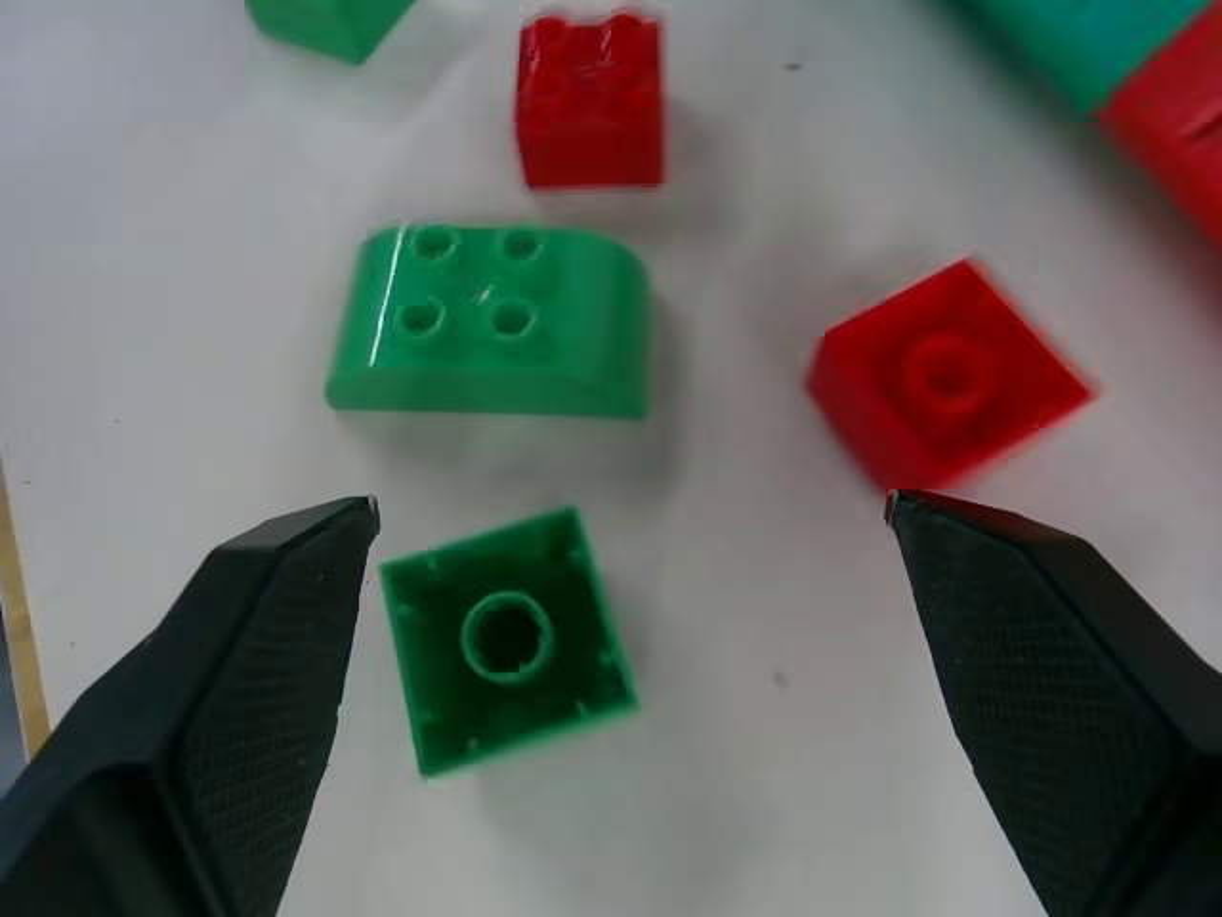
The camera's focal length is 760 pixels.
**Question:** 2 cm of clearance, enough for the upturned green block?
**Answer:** no

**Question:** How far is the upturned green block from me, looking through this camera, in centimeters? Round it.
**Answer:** about 12 cm

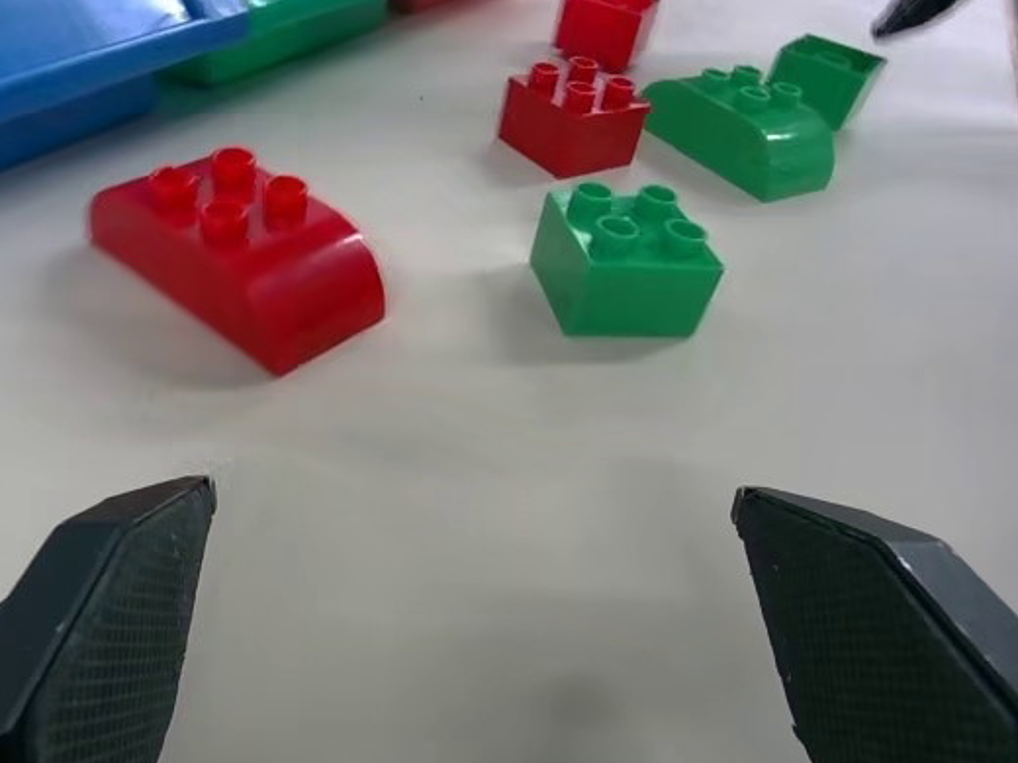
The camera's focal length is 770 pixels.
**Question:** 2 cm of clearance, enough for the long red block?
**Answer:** no

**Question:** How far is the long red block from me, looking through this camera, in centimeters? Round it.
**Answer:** about 14 cm

